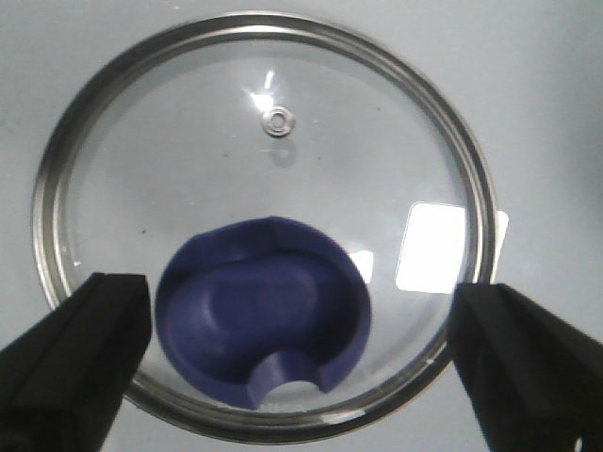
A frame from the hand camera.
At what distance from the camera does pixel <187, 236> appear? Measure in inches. 7.2 inches.
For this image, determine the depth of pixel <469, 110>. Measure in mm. 173 millimetres.
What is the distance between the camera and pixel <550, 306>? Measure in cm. 19.7 centimetres.
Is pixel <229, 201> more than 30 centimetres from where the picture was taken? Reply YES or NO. NO.
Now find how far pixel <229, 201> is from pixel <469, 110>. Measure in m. 0.097 metres.
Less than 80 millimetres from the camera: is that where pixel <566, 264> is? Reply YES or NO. NO.
